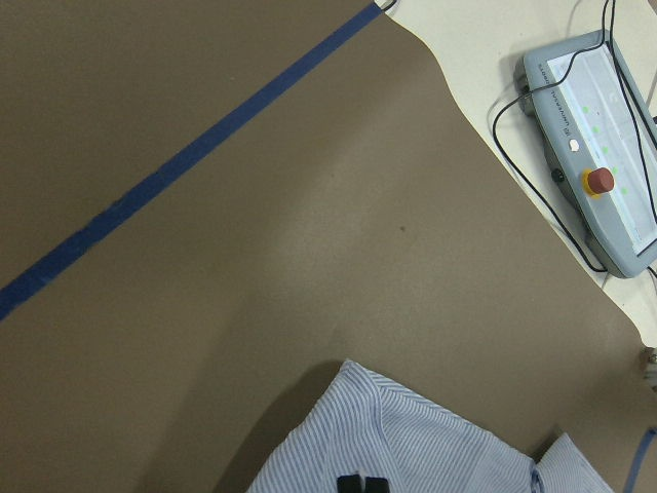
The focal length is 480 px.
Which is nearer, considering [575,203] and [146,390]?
[146,390]

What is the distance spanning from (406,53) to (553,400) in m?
0.277

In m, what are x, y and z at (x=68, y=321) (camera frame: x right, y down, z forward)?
(-0.116, 0.032, 0.212)

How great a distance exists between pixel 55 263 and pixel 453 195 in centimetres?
25.4

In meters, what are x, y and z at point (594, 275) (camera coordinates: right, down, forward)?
(0.325, 0.032, 0.583)

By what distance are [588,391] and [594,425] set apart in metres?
0.025

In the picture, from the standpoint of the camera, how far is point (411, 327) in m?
0.303

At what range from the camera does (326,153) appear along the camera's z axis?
300 millimetres

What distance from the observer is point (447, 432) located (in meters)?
0.299

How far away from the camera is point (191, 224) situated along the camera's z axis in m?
0.249

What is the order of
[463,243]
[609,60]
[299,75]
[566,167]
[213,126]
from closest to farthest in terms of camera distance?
[213,126], [299,75], [463,243], [566,167], [609,60]

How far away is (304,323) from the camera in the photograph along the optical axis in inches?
10.55

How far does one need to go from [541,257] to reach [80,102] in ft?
1.095

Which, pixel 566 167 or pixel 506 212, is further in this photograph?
pixel 566 167

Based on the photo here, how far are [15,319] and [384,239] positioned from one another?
20.2 cm

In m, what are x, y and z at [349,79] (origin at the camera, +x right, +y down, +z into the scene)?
(0.014, -0.114, 0.321)

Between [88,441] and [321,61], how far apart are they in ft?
0.829

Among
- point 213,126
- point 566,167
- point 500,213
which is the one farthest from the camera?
point 566,167

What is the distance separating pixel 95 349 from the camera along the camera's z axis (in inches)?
8.46

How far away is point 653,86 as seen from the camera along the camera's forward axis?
30.18 inches

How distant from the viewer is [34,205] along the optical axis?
0.707ft

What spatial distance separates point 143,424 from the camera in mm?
218
